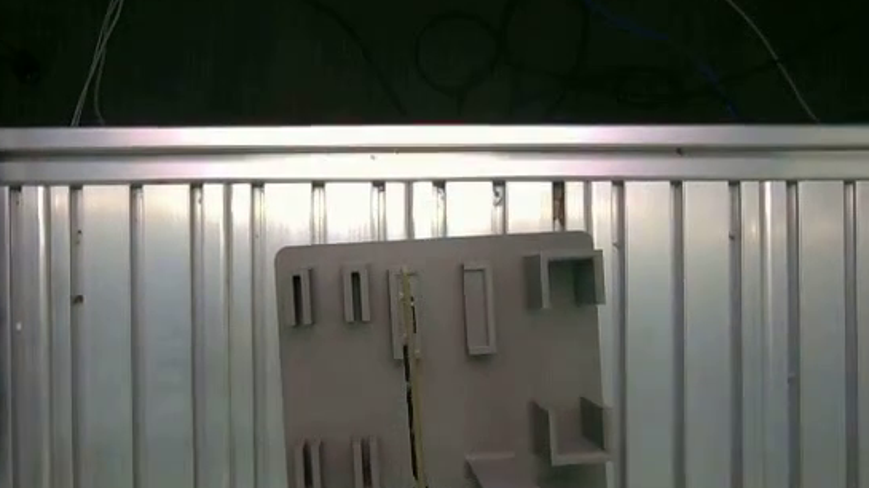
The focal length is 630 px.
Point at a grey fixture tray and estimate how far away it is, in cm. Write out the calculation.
Position in the image: (517, 420)
Opposite edges: (285, 419), (602, 402)
Size in the image = √((602 - 285)² + (419 - 402)²) = 317 px
Real size ≈ 20.6 cm
Distance = focal length · real size / size in the image = 630 · 20.6 / 317 = 40.9 cm
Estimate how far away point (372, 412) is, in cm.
40.6
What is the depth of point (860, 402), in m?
0.42
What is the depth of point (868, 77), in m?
1.27
